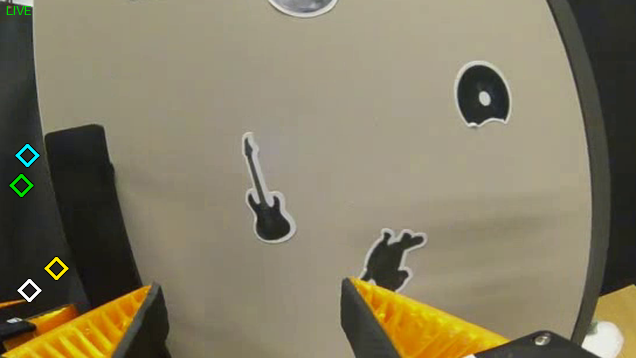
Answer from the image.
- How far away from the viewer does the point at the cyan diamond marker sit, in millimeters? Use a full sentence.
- The distance from the camera to the point at the cyan diamond marker is 676 millimeters.
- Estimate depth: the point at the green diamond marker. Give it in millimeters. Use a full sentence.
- Measured from the camera, the point at the green diamond marker is 699 millimeters away.
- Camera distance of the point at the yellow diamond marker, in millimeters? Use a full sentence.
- The point at the yellow diamond marker appears at a camera distance of 787 millimeters.
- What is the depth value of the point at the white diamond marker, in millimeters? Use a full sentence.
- Along the camera's viewing axis, the point at the white diamond marker is 769 millimeters out.
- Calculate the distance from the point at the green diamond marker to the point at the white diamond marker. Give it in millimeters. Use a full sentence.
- The 3D distance between the point at the green diamond marker and the point at the white diamond marker comes to 359 millimeters.
